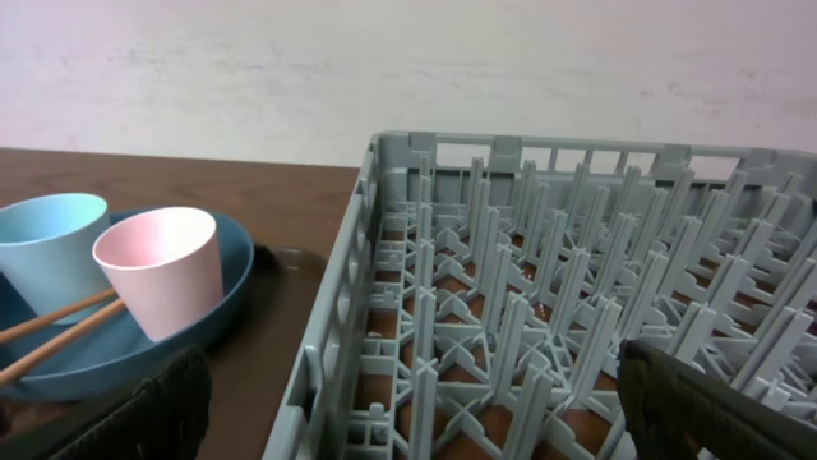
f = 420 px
Which sideways direction is toward the blue plate at (192, 334) for the gripper, left or right?
(A) right (B) left
B
If the robot moves its gripper to the right, does the gripper move away from the pink cup?
(A) Yes (B) No
A
